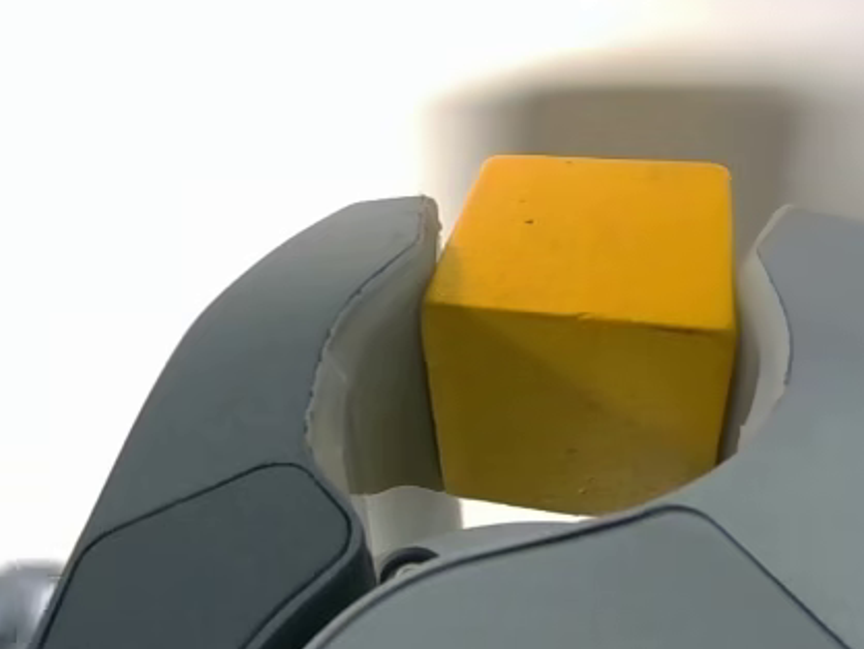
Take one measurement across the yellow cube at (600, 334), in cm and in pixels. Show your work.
Physical span: about 3.9 cm
Edge pixels: (422, 334), (736, 334)
Span in pixels = 736 - 422 = 314 px
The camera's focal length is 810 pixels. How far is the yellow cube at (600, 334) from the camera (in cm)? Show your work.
Distance = focal length * physical span / span in pixels = 810 * 3.9 / 314 = 10.1 cm
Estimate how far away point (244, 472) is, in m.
0.075
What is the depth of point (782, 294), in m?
0.084
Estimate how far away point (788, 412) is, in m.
0.070
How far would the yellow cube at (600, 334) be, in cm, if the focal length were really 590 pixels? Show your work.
Distance = focal length * physical span / span in pixels = 590 * 3.9 / 314 = 7.3 cm
